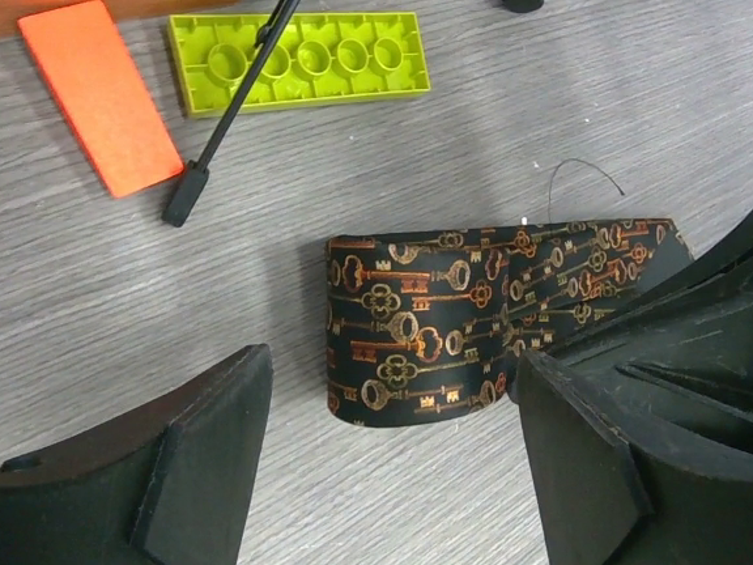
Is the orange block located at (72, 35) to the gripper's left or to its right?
Left
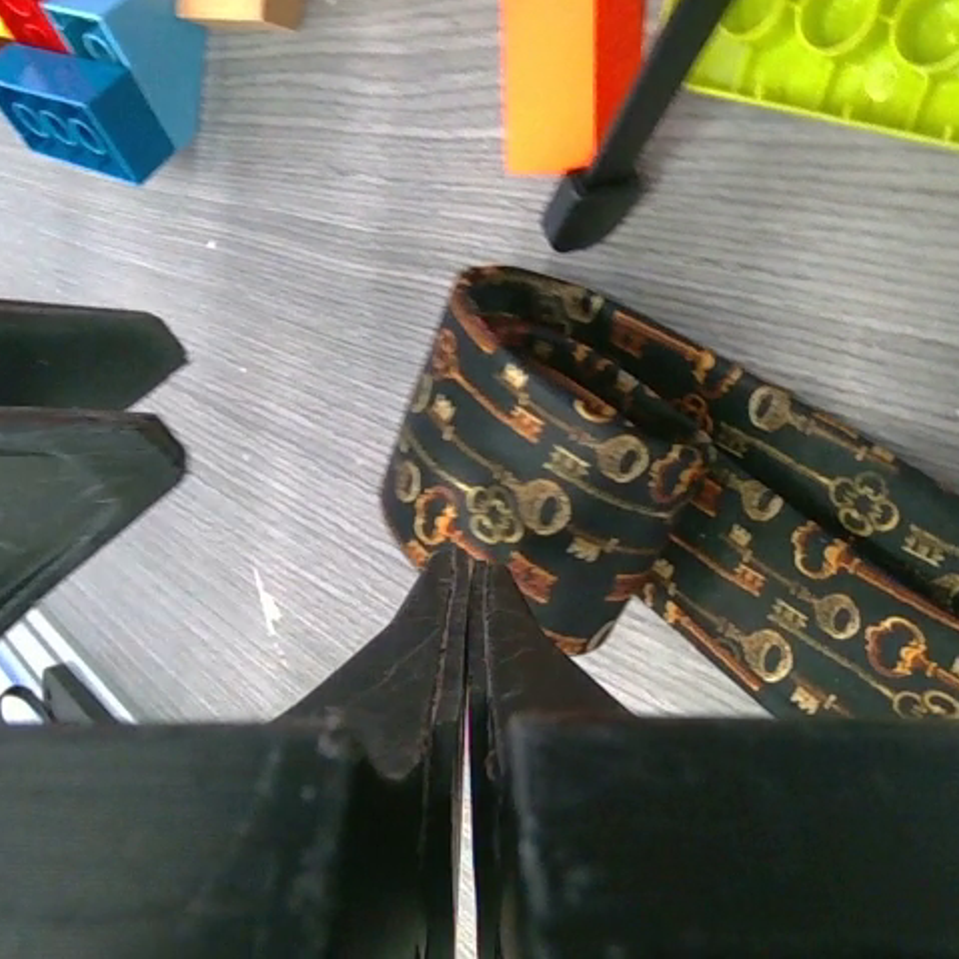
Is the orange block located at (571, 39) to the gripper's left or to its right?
Right
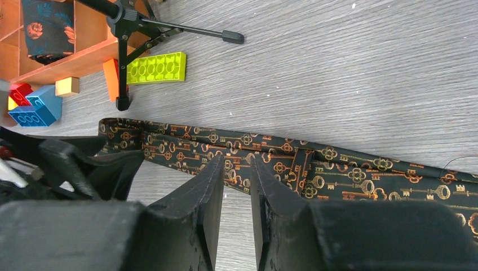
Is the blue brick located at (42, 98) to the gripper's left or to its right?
Left
